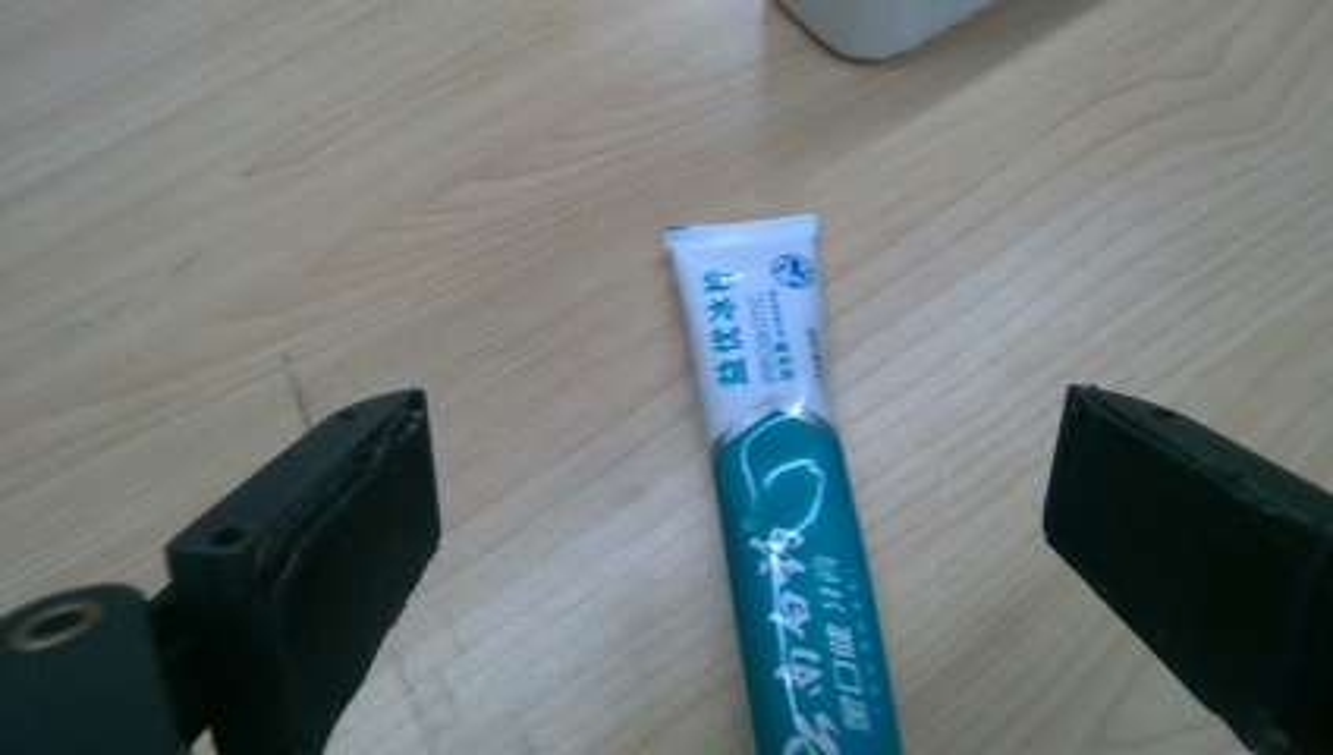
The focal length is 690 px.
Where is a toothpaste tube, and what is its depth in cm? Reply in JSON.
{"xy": [746, 262], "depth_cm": 19.8}
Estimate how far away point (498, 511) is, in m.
0.190
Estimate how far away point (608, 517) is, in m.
0.187
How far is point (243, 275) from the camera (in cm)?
22.9
